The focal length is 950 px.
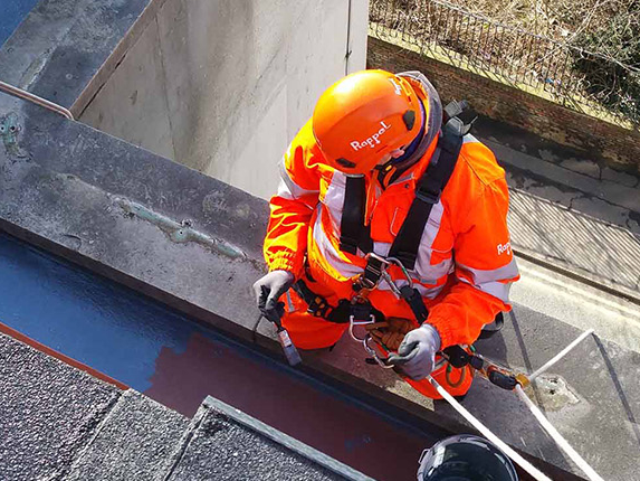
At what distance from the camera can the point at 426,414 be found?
4.06m

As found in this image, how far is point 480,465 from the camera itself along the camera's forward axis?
3700 mm

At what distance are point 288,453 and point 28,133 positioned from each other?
295 cm

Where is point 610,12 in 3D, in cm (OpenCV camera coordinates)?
(385, -303, 1301)

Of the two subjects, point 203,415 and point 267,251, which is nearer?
point 203,415

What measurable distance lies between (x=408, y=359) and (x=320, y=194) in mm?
934

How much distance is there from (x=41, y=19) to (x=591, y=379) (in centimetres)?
348

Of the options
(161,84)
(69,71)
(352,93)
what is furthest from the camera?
(161,84)

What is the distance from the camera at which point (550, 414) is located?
4.05 meters

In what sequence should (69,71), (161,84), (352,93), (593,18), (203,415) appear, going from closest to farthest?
(203,415)
(352,93)
(69,71)
(161,84)
(593,18)

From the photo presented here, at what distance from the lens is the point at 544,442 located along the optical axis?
3.93 metres

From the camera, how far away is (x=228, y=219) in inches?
182

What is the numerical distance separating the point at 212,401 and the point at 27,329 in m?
2.26

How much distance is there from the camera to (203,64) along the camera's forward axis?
6668 mm

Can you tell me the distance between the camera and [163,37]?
5.91m

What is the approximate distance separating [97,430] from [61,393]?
0.55ft

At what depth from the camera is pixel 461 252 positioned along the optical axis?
12.5ft

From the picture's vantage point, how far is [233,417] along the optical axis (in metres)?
2.54

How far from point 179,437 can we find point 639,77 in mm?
11334

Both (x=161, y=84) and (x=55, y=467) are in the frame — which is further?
(x=161, y=84)

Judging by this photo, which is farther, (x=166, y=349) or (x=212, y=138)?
(x=212, y=138)

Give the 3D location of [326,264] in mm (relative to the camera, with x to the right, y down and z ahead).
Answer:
(25, 104, 4158)

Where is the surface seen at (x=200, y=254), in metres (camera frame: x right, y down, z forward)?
(-0.57, 0.07, 4.48)
